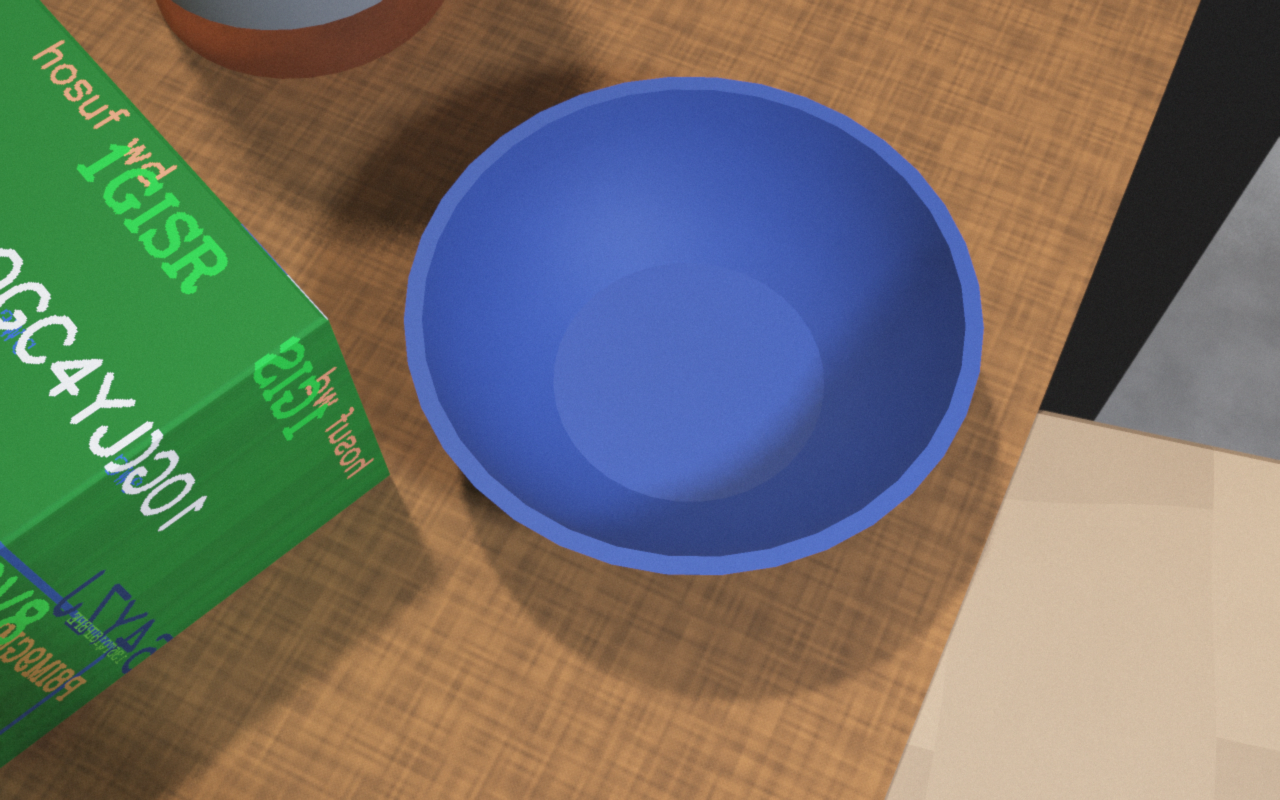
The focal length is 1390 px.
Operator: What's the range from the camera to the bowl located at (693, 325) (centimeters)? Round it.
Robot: 26cm
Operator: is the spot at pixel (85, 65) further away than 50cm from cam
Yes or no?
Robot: no
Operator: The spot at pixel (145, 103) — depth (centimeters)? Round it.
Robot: 29cm
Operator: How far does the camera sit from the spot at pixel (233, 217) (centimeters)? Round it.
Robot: 21cm
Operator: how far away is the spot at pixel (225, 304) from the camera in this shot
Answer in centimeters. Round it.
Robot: 20cm
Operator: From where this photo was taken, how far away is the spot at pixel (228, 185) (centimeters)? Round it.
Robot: 28cm
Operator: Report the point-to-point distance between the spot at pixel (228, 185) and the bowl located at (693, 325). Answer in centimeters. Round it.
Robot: 10cm
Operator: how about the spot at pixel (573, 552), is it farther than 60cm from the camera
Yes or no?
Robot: no
